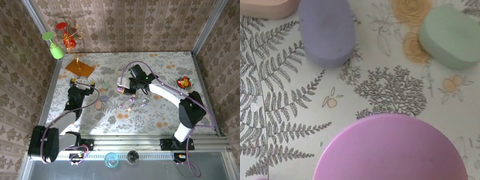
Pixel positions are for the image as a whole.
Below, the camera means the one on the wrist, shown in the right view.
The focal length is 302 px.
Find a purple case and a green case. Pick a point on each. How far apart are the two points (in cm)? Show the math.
Purple case: pixel (326, 27), depth: about 22.3 cm
Green case: pixel (455, 36), depth: about 24.5 cm
Difference across the image: about 10.1 cm
Depth difference = 24.5 - 22.3 = 2.2 cm
Straight-line distance = sqrt(difference across the image^2 + depth difference^2) = sqrt(10.1^2 + 2.2^2) = 10.3 cm
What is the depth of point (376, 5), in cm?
26.4
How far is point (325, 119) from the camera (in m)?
0.234
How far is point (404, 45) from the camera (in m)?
0.262
